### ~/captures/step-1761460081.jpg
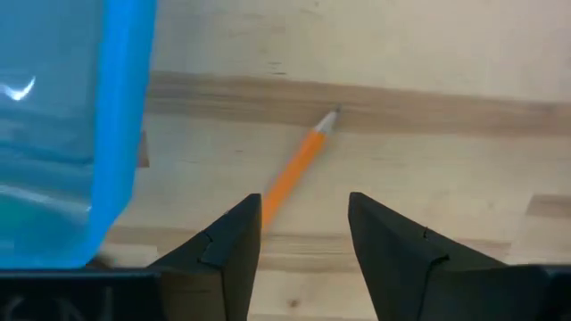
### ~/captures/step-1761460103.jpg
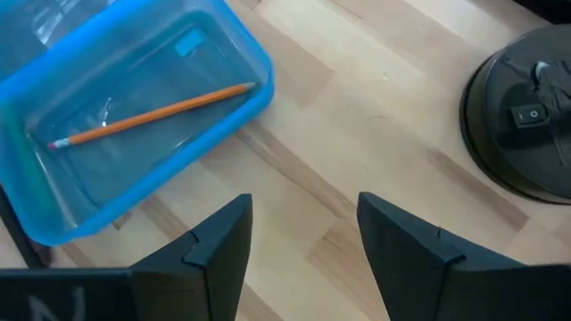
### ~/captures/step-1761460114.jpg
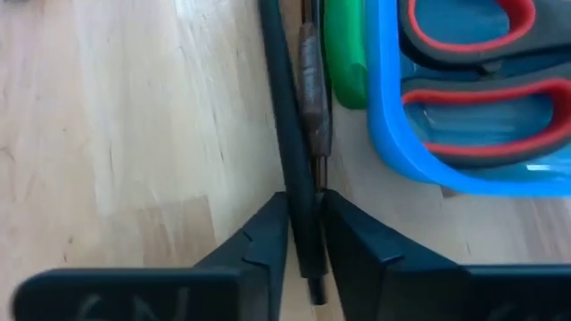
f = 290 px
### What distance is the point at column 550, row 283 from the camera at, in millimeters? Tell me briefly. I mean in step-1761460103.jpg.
I'd estimate 40 mm.

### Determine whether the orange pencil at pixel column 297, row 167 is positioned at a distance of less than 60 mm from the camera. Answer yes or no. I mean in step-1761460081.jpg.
No

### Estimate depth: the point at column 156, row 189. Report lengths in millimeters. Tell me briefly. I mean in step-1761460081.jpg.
137 mm from the camera.

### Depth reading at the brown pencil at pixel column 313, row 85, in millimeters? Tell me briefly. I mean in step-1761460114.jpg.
The depth is 85 mm.

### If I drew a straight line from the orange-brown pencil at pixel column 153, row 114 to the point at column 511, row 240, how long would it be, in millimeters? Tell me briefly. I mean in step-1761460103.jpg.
Around 295 mm, point to point.

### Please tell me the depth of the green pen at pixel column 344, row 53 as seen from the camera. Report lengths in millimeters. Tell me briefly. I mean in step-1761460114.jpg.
80 mm or so.

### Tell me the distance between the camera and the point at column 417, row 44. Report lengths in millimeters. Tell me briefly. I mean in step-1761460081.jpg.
About 115 mm.

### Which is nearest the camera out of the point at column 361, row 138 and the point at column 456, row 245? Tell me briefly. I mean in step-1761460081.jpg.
Should be the point at column 456, row 245.

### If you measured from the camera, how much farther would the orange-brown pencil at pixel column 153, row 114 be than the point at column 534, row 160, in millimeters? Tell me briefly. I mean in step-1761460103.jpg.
It's 58 mm farther away.

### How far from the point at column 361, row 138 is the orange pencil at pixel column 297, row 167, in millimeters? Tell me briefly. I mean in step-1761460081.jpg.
Around 31 mm, point to point.

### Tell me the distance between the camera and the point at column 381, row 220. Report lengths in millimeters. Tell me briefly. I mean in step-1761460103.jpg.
It's roughly 87 mm from the lens.

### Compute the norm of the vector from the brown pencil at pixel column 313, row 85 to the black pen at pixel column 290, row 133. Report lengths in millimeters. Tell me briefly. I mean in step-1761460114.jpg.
I get 16 mm.

